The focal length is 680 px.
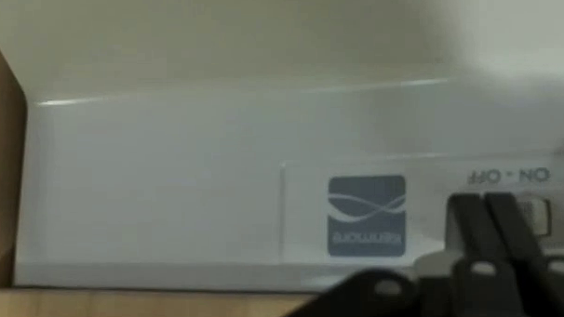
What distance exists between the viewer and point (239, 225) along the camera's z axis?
0.214m

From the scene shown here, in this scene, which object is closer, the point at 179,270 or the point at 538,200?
the point at 538,200

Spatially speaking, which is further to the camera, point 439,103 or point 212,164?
point 212,164

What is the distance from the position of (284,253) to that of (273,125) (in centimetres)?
4.0

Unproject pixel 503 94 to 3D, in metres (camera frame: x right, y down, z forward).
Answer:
(0.063, -0.018, 0.188)

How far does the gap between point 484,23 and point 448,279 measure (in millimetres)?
79

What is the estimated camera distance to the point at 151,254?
22.5cm

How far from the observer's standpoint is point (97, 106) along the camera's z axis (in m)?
0.244

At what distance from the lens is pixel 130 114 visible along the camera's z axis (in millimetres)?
238

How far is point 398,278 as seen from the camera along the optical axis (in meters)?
0.120

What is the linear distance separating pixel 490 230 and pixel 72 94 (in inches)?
6.27

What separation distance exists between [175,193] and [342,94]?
0.063 metres

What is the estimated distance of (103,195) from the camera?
237 millimetres

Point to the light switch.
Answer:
[540,217]

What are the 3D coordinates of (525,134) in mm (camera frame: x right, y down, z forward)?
(68, -7, 183)

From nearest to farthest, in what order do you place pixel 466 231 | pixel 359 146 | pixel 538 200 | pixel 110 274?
pixel 466 231 < pixel 538 200 < pixel 359 146 < pixel 110 274

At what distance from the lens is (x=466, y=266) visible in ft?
0.407

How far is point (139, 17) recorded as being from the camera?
0.202 meters
